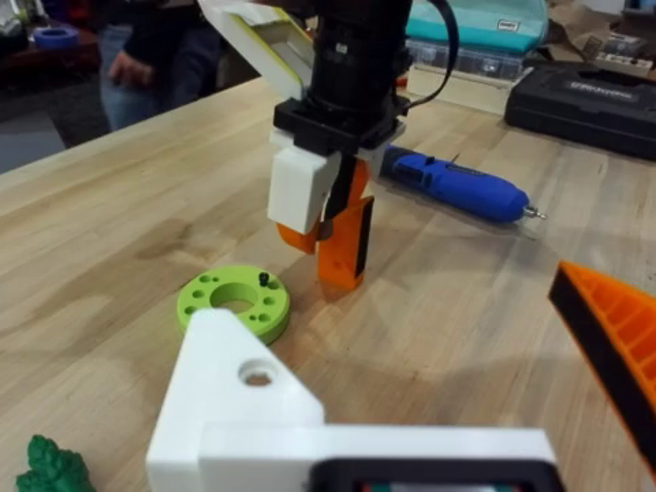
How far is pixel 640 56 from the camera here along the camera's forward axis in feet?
4.003

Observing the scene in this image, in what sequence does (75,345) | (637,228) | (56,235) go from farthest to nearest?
(637,228)
(56,235)
(75,345)

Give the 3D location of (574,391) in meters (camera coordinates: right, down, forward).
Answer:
(0.179, 0.106, 0.363)

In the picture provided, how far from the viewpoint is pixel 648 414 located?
0.381 feet

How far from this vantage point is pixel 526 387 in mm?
364

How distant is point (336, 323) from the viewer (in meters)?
0.405

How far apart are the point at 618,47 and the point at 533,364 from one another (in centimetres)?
112.3

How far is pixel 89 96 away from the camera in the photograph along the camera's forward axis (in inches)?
103.04

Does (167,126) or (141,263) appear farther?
(167,126)

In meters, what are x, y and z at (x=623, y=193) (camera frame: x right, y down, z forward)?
(0.368, -0.065, 0.624)

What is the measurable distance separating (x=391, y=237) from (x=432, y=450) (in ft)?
1.422

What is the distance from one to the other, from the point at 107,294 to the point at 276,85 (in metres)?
0.225

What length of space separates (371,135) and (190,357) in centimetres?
24.7

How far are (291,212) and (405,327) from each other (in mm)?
139

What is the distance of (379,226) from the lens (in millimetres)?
527

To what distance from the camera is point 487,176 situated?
0.543 meters

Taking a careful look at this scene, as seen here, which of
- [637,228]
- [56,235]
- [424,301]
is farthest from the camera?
[637,228]

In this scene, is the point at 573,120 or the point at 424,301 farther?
the point at 573,120

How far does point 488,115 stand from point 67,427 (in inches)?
29.29

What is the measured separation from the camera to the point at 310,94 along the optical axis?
0.343m

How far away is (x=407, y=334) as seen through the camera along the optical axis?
40.1cm

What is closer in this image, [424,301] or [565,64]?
[424,301]

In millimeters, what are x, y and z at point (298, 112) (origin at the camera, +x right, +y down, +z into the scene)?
(-20, -88, 331)
